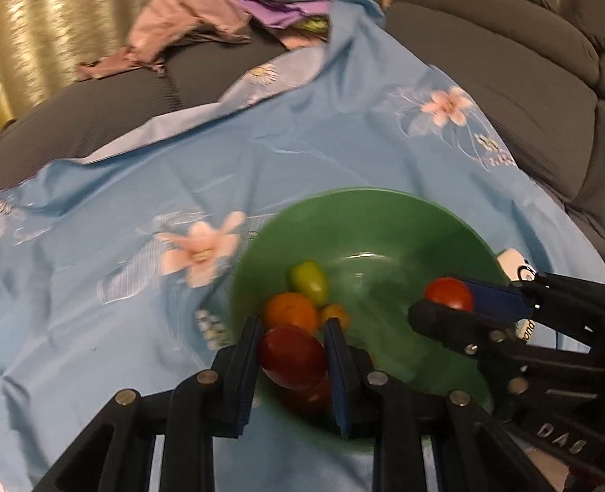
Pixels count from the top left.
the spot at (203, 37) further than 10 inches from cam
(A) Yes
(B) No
A
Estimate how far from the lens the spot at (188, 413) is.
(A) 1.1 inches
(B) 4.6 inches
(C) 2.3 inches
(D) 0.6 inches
C
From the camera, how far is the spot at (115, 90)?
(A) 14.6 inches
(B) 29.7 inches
A
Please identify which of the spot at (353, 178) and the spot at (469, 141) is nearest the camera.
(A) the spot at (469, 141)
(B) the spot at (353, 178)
B
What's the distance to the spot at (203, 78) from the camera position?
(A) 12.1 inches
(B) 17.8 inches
B
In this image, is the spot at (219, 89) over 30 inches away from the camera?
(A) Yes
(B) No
B
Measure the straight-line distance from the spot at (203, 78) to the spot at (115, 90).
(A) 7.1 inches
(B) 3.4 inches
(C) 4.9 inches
A
